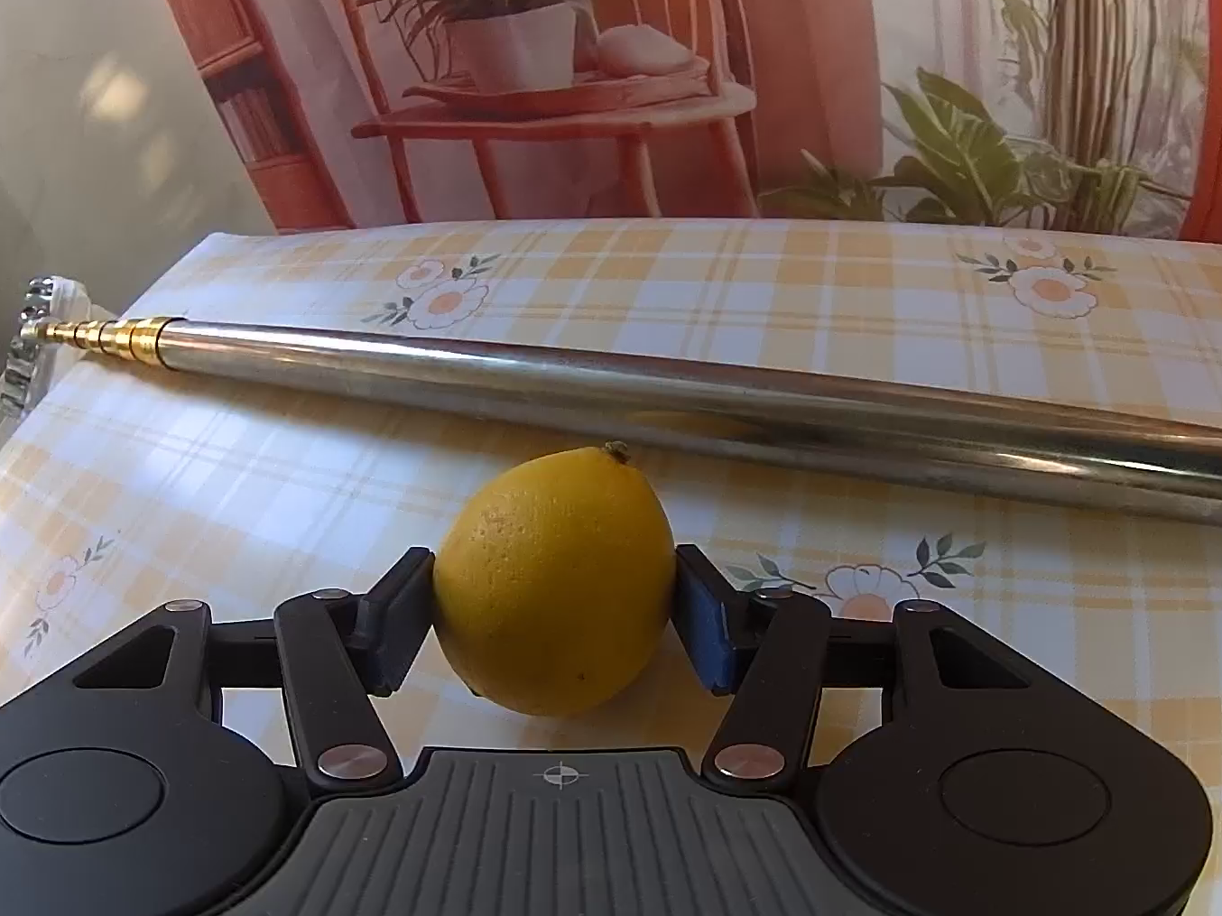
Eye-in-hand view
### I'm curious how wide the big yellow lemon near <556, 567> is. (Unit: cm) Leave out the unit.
4.6

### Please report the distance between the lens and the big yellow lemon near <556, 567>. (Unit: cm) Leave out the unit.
11.8

